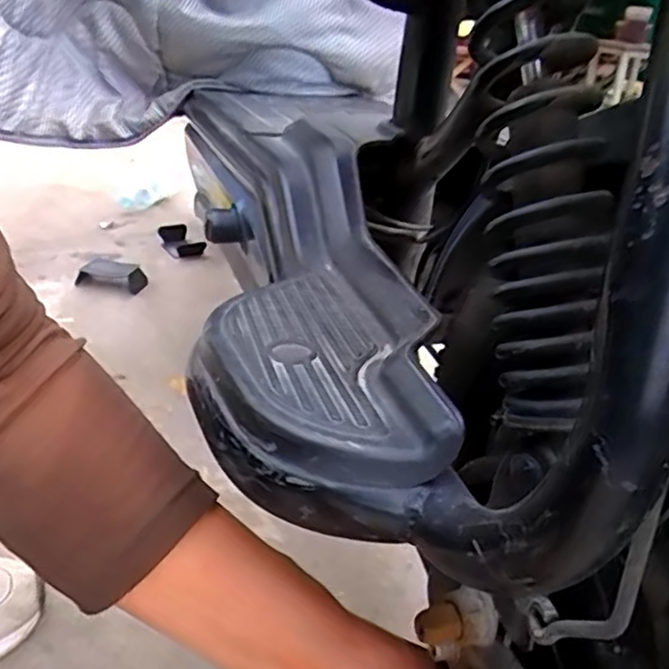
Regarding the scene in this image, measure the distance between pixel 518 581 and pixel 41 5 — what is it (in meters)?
0.896

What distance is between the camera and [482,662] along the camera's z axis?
0.939ft

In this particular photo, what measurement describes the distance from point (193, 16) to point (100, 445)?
626 mm

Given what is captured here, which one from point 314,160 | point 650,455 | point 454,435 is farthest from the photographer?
point 314,160

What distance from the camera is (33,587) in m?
0.528

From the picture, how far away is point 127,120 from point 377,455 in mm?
752

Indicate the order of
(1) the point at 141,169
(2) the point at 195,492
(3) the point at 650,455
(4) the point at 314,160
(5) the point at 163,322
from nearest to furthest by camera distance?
(3) the point at 650,455
(2) the point at 195,492
(4) the point at 314,160
(5) the point at 163,322
(1) the point at 141,169

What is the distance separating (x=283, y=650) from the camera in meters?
0.327

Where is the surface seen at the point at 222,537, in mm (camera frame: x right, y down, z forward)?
(-56, 102, 339)

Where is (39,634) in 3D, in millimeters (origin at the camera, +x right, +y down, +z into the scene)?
(-225, 229, 523)

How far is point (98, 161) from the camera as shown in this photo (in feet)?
5.630

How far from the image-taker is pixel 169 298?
1048 mm

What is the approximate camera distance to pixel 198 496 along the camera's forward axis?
0.350 meters

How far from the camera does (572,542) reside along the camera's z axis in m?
0.159

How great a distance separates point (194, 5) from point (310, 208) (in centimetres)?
48.9

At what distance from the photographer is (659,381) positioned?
145mm

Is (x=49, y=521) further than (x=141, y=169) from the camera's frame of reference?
No

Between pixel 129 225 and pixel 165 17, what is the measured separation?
596 mm

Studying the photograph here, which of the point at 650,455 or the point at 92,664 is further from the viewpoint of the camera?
the point at 92,664

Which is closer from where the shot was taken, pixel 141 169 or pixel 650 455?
pixel 650 455

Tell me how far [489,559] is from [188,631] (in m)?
0.210

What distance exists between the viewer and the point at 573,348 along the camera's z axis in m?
0.217

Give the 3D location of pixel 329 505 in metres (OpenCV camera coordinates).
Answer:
(-0.001, 0.058, 0.228)
